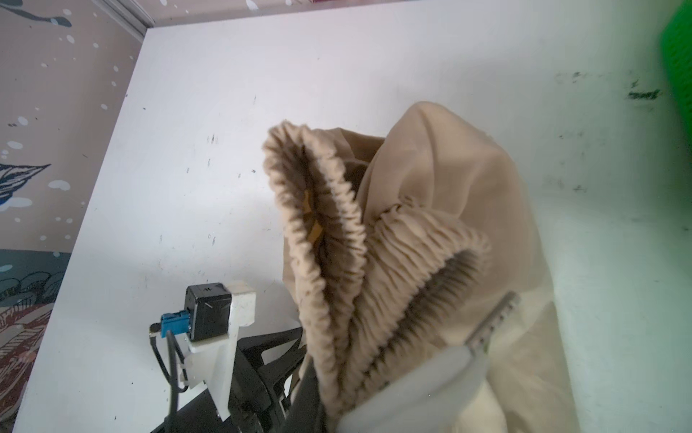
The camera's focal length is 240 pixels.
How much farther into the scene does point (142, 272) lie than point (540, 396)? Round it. Approximately 6 in
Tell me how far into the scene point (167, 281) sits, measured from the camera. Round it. Approximately 14 in
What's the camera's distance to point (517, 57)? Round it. Approximately 12 in
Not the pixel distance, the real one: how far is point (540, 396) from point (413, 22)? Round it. Approximately 17 in
